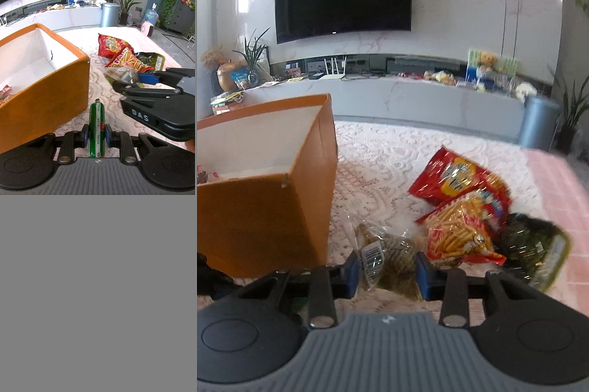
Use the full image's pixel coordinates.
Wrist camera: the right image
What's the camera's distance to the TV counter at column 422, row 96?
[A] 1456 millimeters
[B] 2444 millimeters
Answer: [A]
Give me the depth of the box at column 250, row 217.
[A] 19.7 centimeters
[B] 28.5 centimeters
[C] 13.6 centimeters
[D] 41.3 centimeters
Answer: [C]
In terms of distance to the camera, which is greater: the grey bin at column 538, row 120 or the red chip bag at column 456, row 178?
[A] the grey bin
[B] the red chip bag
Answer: [A]
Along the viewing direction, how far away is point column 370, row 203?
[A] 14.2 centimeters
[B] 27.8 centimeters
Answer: [B]
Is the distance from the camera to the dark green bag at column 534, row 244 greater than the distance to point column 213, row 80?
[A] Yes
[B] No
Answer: [B]
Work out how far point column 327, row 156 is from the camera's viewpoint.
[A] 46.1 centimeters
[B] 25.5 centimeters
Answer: [B]
